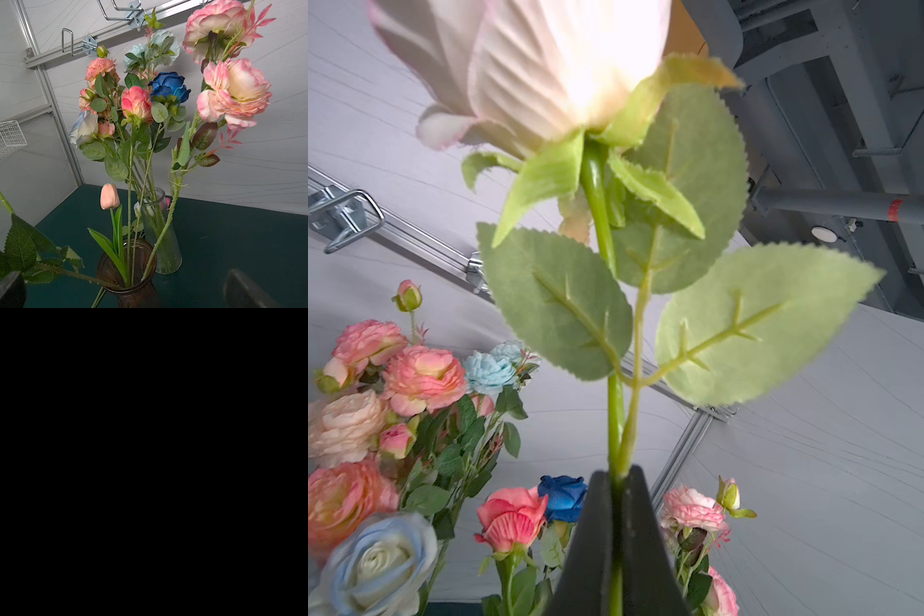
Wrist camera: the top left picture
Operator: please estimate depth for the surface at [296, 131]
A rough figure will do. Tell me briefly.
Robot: The surface at [296, 131] sits about 62 centimeters away.
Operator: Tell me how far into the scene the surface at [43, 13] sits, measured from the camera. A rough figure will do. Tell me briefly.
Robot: 83 centimeters, roughly.
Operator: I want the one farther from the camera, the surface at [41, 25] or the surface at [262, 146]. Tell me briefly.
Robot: The surface at [41, 25] lies farther out.
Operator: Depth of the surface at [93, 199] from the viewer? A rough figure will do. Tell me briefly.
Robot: Somewhere near 92 centimeters.
